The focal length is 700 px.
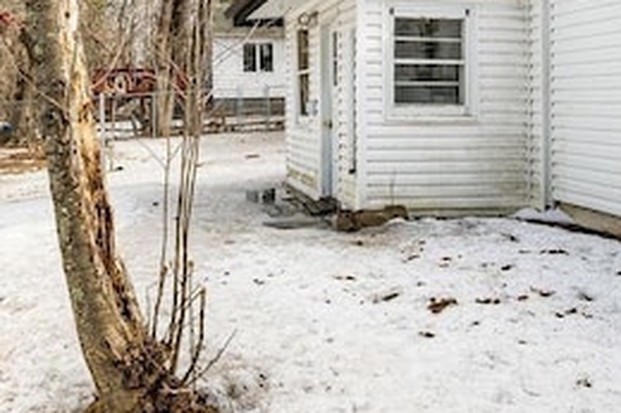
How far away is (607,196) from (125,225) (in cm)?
505

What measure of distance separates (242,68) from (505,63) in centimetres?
2084

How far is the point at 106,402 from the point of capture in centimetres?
315

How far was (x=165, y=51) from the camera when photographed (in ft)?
9.60

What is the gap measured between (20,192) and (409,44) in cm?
663

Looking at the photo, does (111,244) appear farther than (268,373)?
No

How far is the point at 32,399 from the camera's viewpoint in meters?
3.55

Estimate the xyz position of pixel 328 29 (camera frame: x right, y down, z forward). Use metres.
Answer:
(0.22, -2.17, 8.25)

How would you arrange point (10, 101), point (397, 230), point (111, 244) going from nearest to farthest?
point (111, 244)
point (397, 230)
point (10, 101)

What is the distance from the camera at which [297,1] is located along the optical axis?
8.71m

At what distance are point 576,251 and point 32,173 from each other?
10.1 meters

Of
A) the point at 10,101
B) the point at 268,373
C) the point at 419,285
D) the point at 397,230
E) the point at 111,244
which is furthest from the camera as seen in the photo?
the point at 10,101

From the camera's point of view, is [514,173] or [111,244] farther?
[514,173]

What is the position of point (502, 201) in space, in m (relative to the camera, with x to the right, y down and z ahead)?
(2.10, -0.09, 7.73)

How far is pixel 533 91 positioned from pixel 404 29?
5.25 feet

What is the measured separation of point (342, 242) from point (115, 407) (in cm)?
380

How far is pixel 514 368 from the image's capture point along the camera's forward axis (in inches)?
146

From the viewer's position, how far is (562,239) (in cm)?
648

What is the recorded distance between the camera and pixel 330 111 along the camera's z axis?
8288 millimetres

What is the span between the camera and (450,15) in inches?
287

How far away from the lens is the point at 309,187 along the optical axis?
902 cm

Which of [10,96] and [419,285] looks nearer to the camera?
[419,285]

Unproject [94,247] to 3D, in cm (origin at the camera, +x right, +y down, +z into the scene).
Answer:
(-89, 15, 294)
